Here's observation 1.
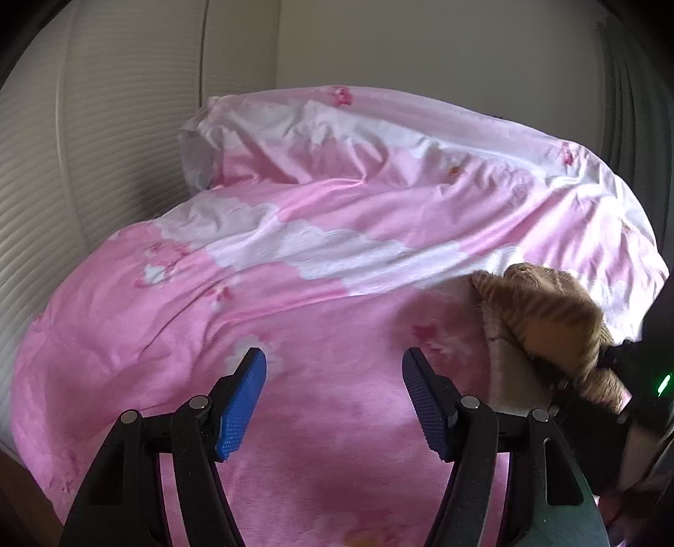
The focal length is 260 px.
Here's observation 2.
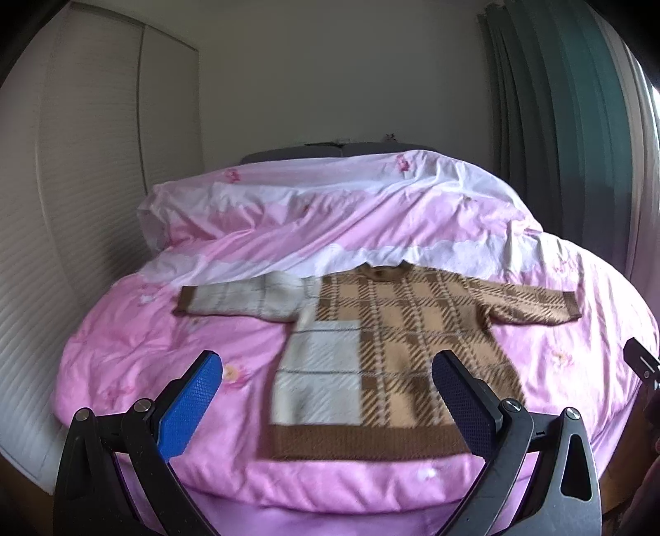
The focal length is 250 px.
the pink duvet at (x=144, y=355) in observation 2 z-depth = 0.41 m
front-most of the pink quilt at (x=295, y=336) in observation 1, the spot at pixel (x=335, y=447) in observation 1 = the spot at pixel (x=335, y=447) in observation 1
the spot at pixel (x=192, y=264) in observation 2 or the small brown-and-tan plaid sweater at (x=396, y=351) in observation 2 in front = the small brown-and-tan plaid sweater at (x=396, y=351) in observation 2
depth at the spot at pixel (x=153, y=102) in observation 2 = 1.23 m
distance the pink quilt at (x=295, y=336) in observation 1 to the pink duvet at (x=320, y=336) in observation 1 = 0.02 m
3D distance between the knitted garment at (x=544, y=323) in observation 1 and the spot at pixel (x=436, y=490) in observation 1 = 0.16 m
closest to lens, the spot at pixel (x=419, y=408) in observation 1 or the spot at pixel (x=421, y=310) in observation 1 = the spot at pixel (x=419, y=408) in observation 1
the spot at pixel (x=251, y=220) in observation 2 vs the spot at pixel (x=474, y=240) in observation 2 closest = the spot at pixel (x=474, y=240) in observation 2
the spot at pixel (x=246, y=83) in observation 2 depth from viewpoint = 1.84 m
